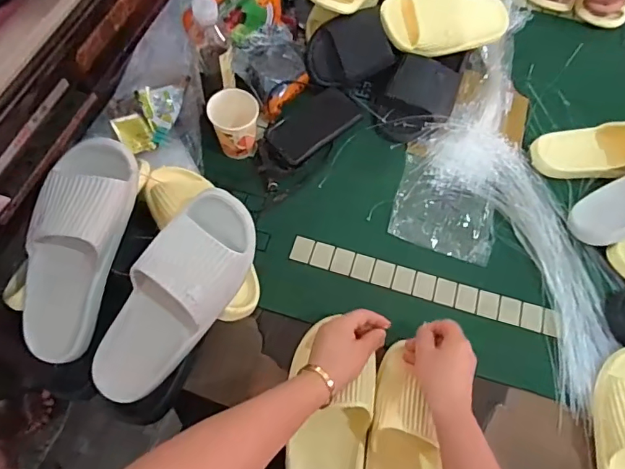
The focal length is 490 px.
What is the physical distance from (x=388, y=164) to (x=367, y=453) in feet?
1.41

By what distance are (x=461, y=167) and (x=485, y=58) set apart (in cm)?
25.7

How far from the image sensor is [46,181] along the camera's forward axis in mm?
604

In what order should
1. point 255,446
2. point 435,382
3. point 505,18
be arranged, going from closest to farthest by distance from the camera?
1. point 255,446
2. point 435,382
3. point 505,18

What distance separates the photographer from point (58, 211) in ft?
1.89

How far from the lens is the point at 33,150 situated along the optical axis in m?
0.59

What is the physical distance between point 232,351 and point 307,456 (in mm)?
164

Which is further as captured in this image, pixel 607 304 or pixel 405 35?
pixel 405 35

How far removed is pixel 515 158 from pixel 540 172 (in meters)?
0.05

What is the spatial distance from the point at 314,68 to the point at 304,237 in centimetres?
30.3

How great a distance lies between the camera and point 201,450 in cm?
44.0

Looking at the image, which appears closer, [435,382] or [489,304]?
[435,382]

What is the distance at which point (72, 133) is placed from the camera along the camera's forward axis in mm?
652

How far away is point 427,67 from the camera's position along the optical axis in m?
0.81

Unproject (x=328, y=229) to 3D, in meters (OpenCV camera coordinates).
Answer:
(0.024, -0.007, 0.740)

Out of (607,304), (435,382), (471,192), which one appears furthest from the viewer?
(471,192)

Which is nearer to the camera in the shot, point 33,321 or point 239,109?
point 33,321

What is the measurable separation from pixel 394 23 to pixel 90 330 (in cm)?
65.5

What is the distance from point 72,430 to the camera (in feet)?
3.61

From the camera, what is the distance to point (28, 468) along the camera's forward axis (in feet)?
3.46

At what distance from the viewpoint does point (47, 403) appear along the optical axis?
42.99 inches

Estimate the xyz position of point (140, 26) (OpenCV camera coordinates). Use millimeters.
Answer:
(-252, -306, 724)

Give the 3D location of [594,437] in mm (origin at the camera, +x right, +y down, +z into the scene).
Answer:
(349, 252, 600)
